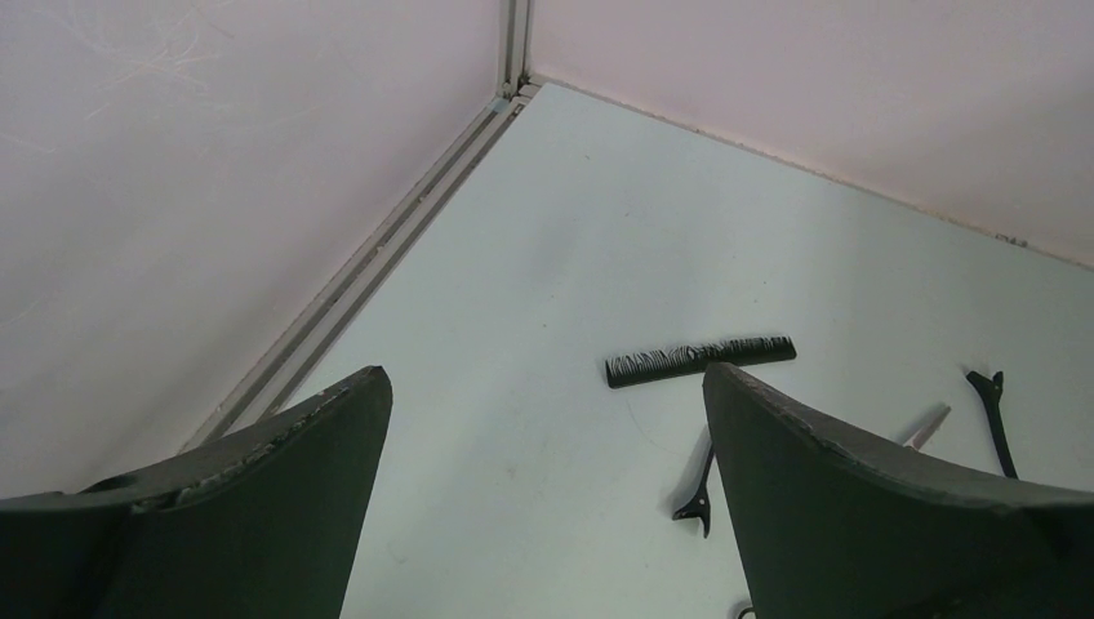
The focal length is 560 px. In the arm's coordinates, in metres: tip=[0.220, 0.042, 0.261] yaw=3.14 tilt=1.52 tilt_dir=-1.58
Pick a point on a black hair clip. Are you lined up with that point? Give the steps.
Black hair clip: pixel (698, 495)
Where the gripper would land if lowered vertically: (509, 580)
Error right in the image ≈ 0.131 m
Error up in the image ≈ 0.056 m
Image right, in the arm's axes = (cos(yaw), sin(yaw)) = (cos(3.14), sin(3.14)) = (-1.000, 0.002)
Image up, in the arm's axes = (-sin(yaw), cos(yaw)) = (-0.002, -1.000)
Move = error right × image right + error up × image up = 0.131 × (-1.000, 0.002) + 0.056 × (-0.002, -1.000) = (-0.131, -0.056) m
New position = tip + move = (0.220, 0.042) + (-0.131, -0.056) = (0.089, -0.014) m
Distance to move = √((-0.131)² + (-0.056)²) = 0.142 m
Lined up (within 0.02 m)? 0.142 ≥ 0.02, so no
